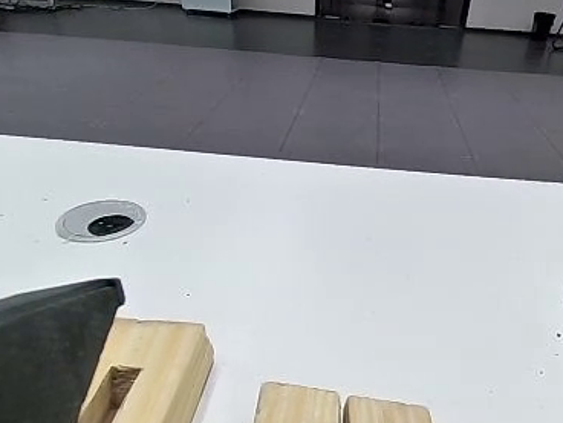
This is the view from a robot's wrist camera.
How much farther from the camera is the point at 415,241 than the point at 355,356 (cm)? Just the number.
9.9
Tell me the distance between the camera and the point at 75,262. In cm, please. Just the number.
33.7
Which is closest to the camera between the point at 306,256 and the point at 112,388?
point at 112,388
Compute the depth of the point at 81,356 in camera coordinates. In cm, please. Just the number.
8.5
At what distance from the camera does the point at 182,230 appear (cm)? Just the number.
37.0
